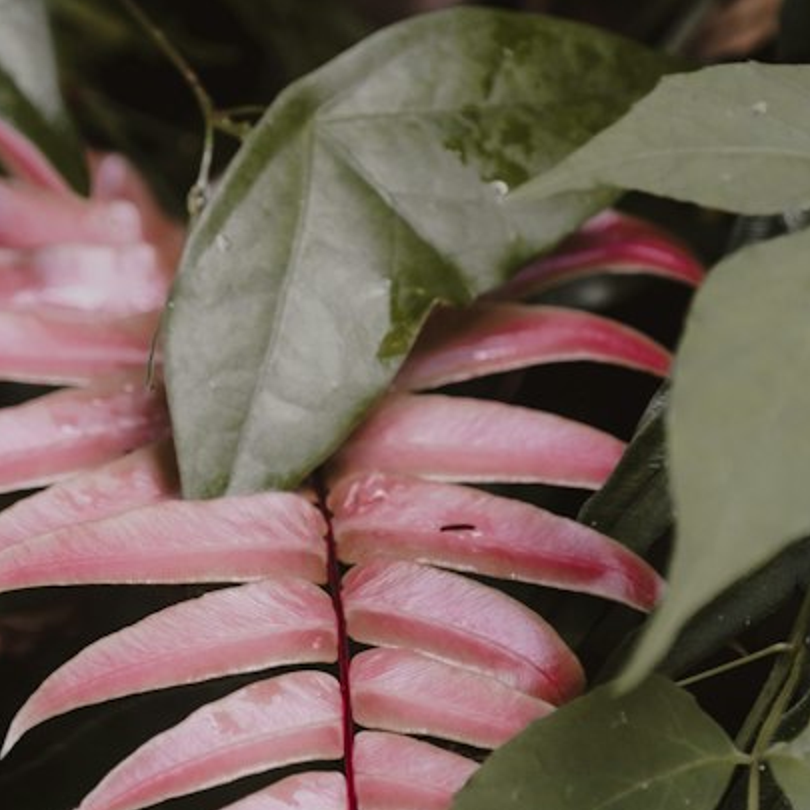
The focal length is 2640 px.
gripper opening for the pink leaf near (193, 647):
1.3 cm
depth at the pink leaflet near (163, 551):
39.6 cm
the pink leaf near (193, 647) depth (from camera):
38.6 cm
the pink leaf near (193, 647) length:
4.9 cm
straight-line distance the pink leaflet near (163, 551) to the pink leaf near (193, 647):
1.8 cm
